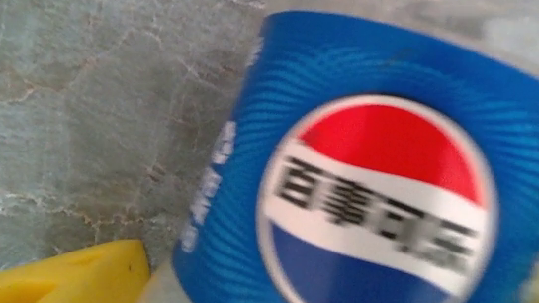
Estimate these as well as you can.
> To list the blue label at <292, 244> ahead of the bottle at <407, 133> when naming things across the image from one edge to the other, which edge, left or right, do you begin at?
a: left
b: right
a
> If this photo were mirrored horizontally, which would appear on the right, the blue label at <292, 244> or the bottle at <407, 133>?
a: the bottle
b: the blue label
b
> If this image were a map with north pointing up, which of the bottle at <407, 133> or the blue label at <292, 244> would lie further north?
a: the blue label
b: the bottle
b
